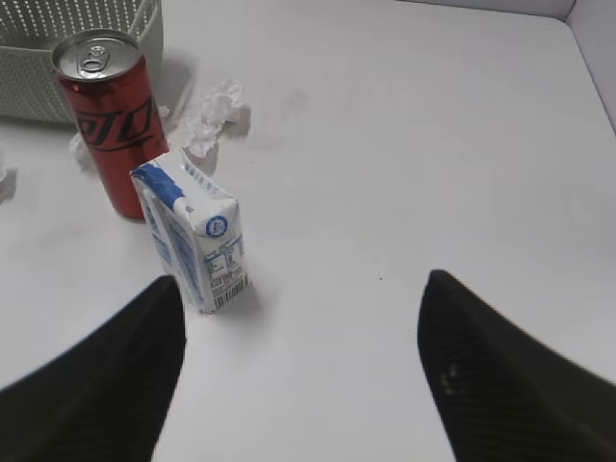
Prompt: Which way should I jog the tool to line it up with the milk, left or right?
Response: left

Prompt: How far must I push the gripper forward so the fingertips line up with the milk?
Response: 13.6 cm

